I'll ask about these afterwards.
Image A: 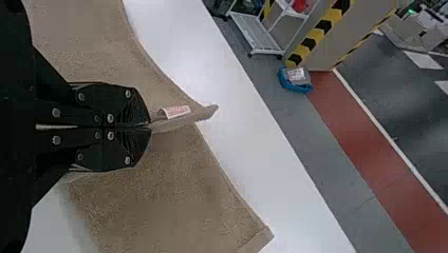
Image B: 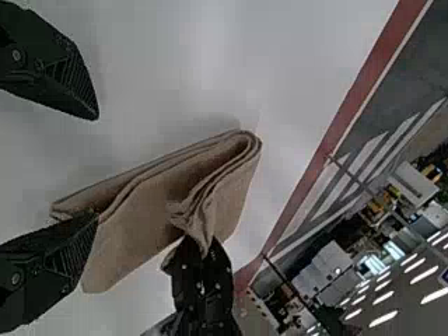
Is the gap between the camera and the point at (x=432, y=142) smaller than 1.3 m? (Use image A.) No
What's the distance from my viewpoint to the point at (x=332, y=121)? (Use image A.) 2.10 m
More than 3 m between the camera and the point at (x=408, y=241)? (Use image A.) No
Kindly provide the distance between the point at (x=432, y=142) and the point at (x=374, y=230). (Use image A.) 2.16 m
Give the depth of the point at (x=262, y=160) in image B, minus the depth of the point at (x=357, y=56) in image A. -3.05 m
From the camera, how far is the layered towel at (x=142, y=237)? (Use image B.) 0.36 m
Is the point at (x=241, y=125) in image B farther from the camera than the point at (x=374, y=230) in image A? No
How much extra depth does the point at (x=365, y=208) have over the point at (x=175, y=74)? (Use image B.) 8.49 m
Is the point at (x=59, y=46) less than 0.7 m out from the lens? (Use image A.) Yes
